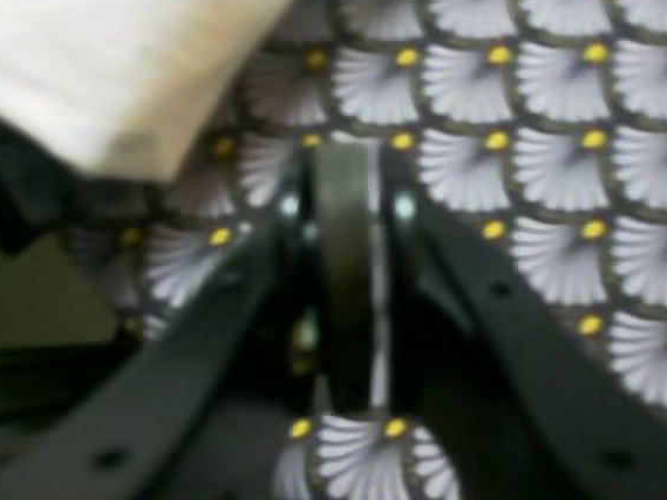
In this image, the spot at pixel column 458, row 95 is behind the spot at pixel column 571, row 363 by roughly 118 millimetres.
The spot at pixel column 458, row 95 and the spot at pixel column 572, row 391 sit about 137 millimetres from each other.
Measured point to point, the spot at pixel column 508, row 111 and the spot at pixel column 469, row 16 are 32 millimetres apart.
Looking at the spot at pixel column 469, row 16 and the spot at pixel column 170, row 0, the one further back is the spot at pixel column 469, row 16.
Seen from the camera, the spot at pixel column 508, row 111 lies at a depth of 186 millimetres.
